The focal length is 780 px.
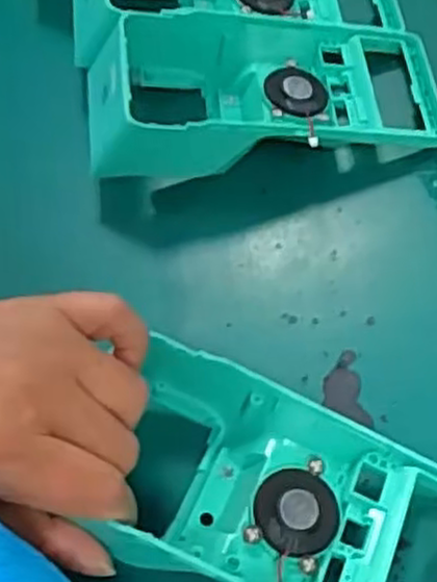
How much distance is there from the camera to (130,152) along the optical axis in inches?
15.79

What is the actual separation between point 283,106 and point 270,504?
8.39 inches

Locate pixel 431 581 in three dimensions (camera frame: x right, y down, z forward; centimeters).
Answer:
(8.7, 11.9, 31.2)

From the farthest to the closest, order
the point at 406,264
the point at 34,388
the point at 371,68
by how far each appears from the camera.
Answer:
the point at 371,68
the point at 406,264
the point at 34,388

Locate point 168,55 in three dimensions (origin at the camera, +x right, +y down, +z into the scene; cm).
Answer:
(-2.7, -12.9, 43.9)

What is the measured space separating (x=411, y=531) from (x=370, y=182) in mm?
187

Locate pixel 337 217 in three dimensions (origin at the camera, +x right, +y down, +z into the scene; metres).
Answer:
(0.063, -0.039, 0.407)

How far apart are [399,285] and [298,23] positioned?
164 mm

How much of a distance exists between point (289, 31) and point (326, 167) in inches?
3.14

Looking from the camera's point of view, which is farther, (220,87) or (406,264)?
(220,87)

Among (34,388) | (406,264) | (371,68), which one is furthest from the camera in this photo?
(371,68)

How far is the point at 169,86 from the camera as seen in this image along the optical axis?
45.9 cm

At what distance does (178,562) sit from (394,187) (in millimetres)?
226

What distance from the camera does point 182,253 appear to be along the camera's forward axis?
41.8 cm

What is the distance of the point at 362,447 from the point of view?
322 mm

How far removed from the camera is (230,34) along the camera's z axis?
43.5cm

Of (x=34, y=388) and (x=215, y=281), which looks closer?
(x=34, y=388)

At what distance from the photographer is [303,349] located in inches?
14.73

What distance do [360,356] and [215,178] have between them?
0.432ft

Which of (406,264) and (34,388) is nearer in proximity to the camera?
(34,388)

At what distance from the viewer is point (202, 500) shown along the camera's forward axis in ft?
1.093

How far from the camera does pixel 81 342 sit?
29.6 centimetres

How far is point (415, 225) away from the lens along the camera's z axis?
15.64 inches
